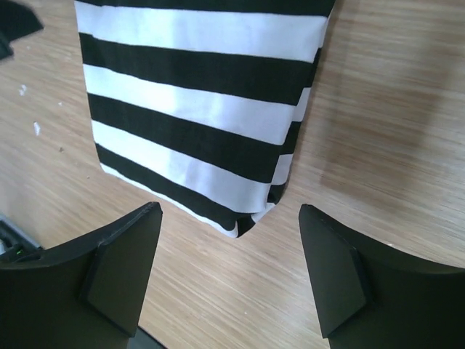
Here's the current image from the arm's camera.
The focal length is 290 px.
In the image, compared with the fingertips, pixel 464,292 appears lower.
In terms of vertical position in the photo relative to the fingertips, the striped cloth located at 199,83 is further up.
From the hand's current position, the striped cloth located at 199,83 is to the left.
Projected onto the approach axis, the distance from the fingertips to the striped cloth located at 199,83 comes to 5.2 centimeters.
